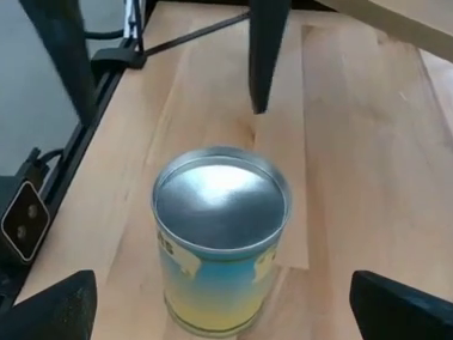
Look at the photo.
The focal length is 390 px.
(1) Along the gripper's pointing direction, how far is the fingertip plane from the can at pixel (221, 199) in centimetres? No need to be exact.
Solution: 8
